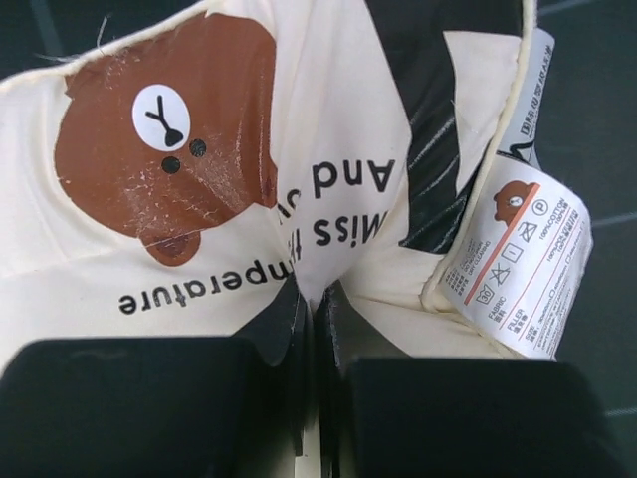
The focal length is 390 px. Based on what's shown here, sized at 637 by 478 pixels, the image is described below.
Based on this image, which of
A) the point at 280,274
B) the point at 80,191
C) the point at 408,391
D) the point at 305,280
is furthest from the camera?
the point at 80,191

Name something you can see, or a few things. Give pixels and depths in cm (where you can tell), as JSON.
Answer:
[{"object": "fabric", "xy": [314, 299], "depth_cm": 13.1}, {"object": "white care label", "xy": [523, 259]}]

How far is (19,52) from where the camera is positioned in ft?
0.74

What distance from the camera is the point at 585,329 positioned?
0.683 feet

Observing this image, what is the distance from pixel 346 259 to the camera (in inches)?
5.31

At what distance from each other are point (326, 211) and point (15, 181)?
0.15 meters

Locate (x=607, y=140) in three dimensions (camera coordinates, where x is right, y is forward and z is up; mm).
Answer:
(146, 195, 49)

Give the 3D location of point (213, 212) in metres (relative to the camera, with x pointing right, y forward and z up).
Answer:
(-0.045, 0.165, 0.011)

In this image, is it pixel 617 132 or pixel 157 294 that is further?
pixel 617 132

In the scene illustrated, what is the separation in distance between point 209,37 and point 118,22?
8.5cm

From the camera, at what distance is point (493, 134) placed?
0.16 metres

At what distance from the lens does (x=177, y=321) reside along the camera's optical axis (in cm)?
16.8

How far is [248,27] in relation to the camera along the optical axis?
0.16 metres

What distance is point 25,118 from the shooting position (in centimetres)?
18.3

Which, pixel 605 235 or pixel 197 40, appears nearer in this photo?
pixel 197 40

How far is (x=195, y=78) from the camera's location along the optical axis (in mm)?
171

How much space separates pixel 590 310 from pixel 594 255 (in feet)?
0.10

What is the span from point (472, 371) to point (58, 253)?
0.665 feet
